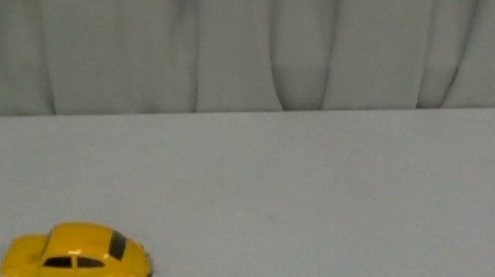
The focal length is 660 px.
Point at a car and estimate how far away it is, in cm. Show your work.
Location: (84, 256)
Opposite edges: (4, 259), (151, 262)
Size in pixels = sqrt((151 - 4)^2 + (262 - 259)^2) = 147 px
Physical size ≈ 9.6 cm
Depth = focal length * physical size / size in pixels = 660 * 9.6 / 147 = 43.1 cm
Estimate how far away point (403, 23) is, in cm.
57.9
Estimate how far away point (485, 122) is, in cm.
68.4
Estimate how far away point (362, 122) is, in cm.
68.4
